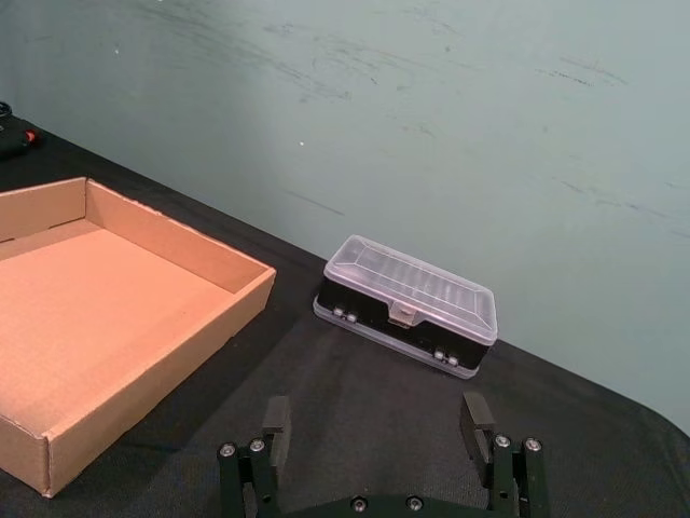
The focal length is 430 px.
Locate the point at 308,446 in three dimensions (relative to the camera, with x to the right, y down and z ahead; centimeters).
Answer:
(-2.2, 11.4, 25.9)

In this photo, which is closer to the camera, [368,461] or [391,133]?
[368,461]

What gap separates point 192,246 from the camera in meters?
0.365

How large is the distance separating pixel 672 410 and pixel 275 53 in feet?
2.797

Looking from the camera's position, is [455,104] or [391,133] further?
[391,133]

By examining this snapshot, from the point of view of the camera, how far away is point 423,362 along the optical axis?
1.209 feet

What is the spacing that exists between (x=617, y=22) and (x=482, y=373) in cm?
47.5

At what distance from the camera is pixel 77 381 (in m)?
0.244

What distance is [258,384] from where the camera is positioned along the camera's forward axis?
29.0cm

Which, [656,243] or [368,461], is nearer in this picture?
[368,461]

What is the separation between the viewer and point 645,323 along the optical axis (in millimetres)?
633

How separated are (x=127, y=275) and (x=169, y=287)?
3.5cm

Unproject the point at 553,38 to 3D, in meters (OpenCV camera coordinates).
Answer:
(0.275, -0.291, 0.551)

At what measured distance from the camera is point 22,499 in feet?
0.617

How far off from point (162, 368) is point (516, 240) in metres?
0.569

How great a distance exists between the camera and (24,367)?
242mm

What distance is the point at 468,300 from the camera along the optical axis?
0.389 meters

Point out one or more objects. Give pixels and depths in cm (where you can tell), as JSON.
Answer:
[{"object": "clear lid", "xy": [408, 304]}, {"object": "tan cardboard box", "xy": [98, 324], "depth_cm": 28.8}]
